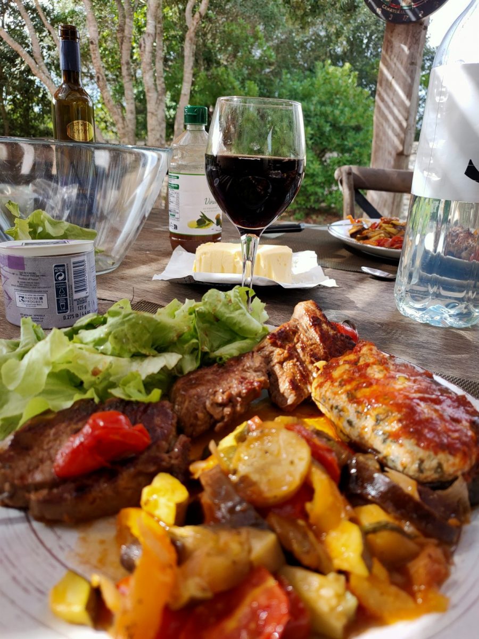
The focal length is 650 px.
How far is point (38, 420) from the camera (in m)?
0.388
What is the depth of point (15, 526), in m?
0.344
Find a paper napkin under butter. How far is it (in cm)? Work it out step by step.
Pixel: (299, 272)
Edge pixels: (154, 275), (335, 280)
Size in pixels = sqrt((335 - 154)^2 + (280 - 275)^2) = 181 px
Actual size: about 18.0 cm
Distance = focal length * actual size / size in pixels = 650 * 18.0 / 181 = 64.6 cm
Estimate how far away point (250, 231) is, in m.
0.545
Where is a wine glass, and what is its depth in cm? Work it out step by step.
Pixel: (255, 165)
Edge pixels: (249, 306), (258, 98)
Size in pixels = sqrt((258 - 249)^2 + (306 - 98)^2) = 208 px
Actual size: about 16.0 cm
Distance = focal length * actual size / size in pixels = 650 * 16.0 / 208 = 50.0 cm
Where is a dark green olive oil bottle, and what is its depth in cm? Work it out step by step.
Pixel: (72, 93)
Edge pixels: (67, 24), (74, 140)
Size in pixels = sqrt((74 - 67)^2 + (140 - 24)^2) = 116 px
Actual size: about 12.6 cm
Distance = focal length * actual size / size in pixels = 650 * 12.6 / 116 = 70.6 cm
